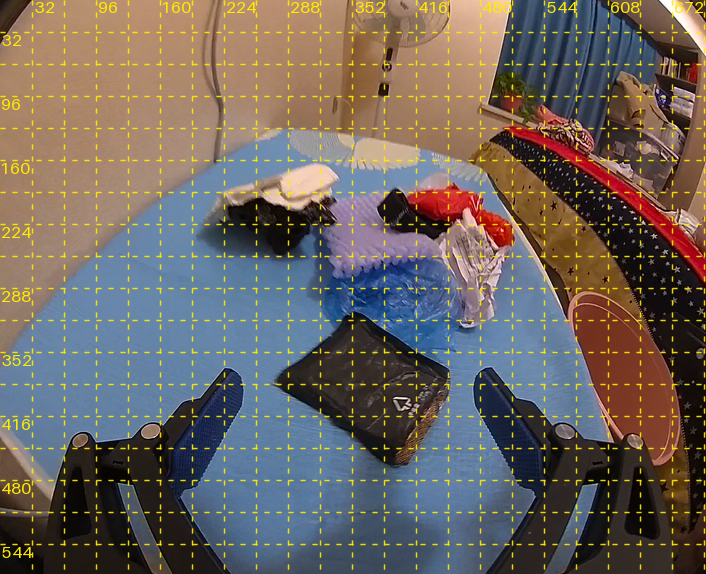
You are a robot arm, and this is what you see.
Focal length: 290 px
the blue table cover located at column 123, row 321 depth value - 0.165 meters
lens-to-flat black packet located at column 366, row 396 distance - 0.153 meters
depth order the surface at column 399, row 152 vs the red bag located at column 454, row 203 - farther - the surface at column 399, row 152
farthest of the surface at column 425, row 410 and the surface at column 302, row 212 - the surface at column 302, row 212
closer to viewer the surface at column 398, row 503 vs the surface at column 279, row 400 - the surface at column 398, row 503
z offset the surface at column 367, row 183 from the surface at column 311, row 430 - 0.268 meters
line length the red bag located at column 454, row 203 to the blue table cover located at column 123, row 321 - 0.295 meters
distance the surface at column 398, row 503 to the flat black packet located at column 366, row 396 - 0.062 meters
